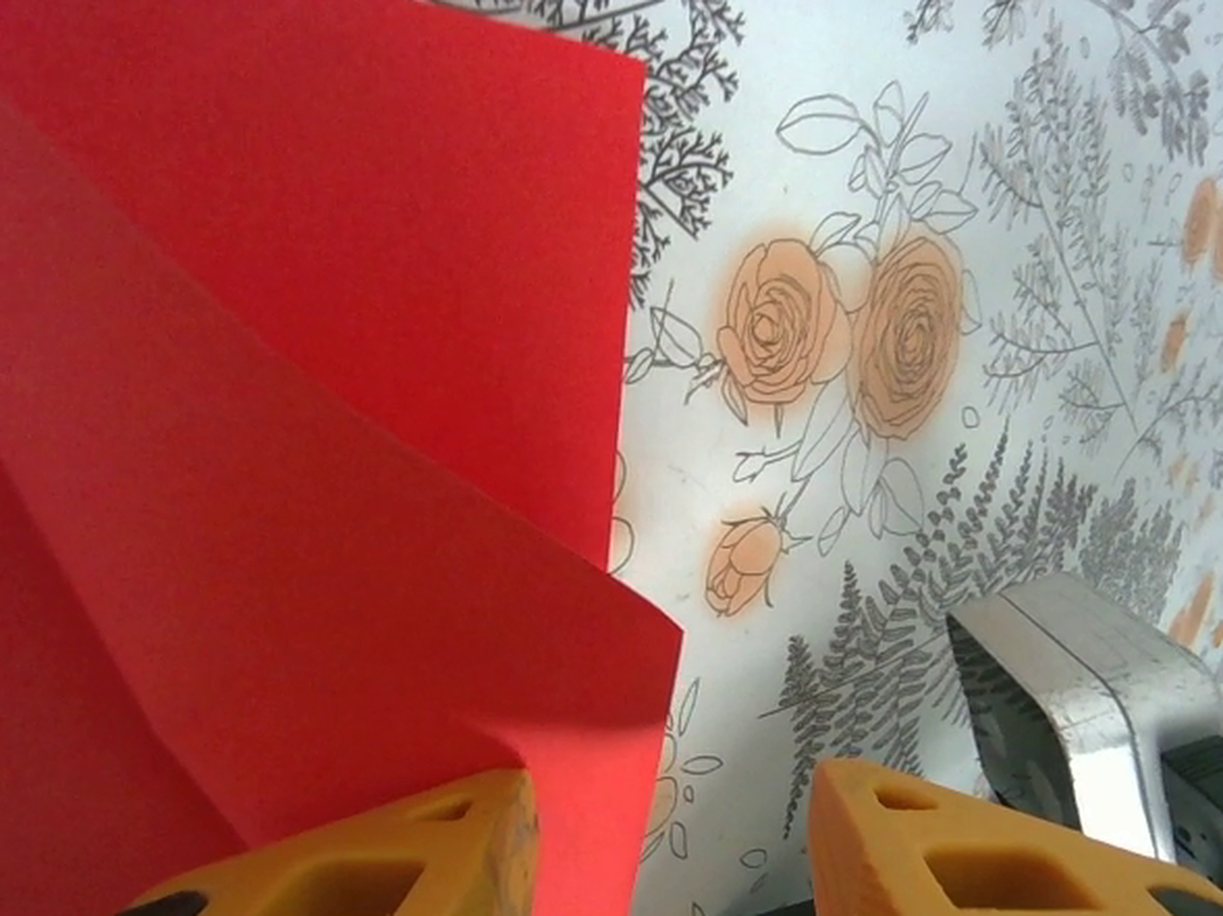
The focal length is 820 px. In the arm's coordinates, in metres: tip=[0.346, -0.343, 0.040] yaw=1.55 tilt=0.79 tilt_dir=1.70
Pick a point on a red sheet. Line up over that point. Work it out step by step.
Red sheet: at (279, 628)
Going straight down, the gripper lands at: (599, 754)
Error right in the image ≈ -0.033 m
Error up in the image ≈ 0.027 m
Image right, in the arm's axes = (cos(yaw), sin(yaw)) = (cos(1.55), sin(1.55)) = (0.021, 1.000)
Image up, in the arm's axes = (-sin(yaw), cos(yaw)) = (-1.000, 0.021)
Move = error right × image right + error up × image up = -0.033 × (0.021, 1.000) + 0.027 × (-1.000, 0.021) = (-0.028, -0.032) m
Goal = tip + move = (0.346, -0.343) + (-0.028, -0.032) = (0.318, -0.375) m
Distance to move = √((-0.028)² + (-0.032)²) = 0.043 m
Lined up to begin with (within 0.02 m)? 0.043 ≥ 0.02, so no
